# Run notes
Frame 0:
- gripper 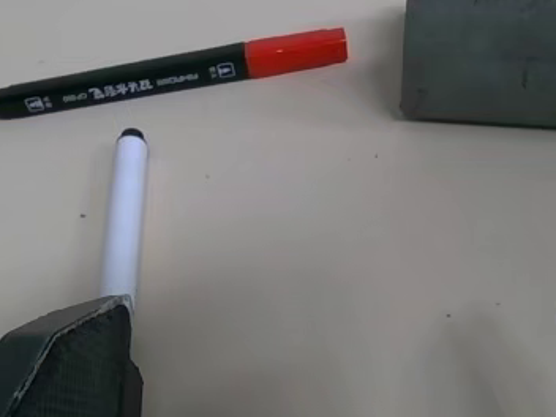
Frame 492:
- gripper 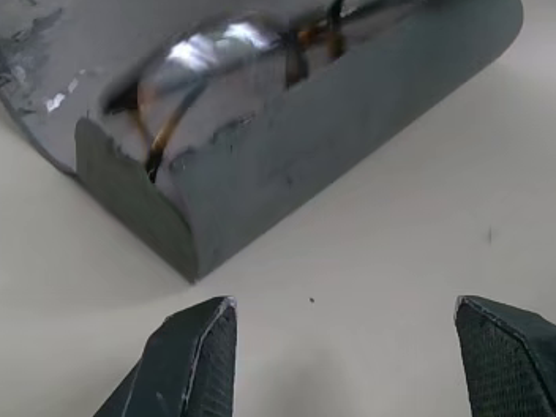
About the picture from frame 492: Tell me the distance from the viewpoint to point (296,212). 173 millimeters.
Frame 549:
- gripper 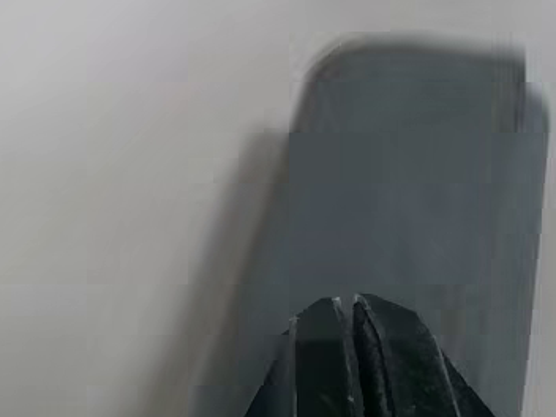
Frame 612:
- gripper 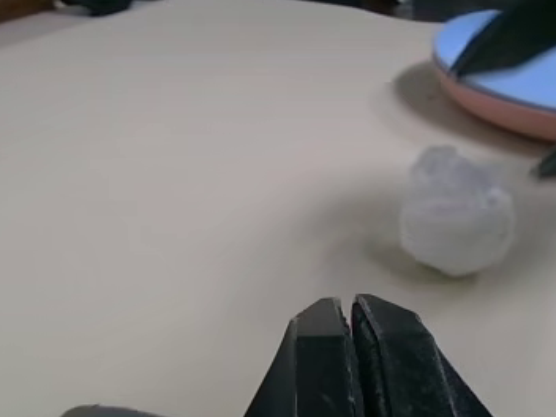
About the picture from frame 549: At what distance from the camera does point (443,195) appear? 120 millimeters.
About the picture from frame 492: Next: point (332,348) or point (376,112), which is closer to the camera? Point (332,348).
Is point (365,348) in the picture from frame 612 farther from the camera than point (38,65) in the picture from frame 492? No.
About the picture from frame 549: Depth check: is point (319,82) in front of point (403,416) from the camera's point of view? No.
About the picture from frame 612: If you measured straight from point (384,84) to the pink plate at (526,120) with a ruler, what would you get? 117 millimeters.
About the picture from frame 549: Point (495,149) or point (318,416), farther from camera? Point (495,149).
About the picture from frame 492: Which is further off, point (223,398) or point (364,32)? Point (364,32).
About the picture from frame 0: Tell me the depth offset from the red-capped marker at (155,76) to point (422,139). -27 millimeters.
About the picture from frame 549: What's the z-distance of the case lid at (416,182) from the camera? 122 millimeters.
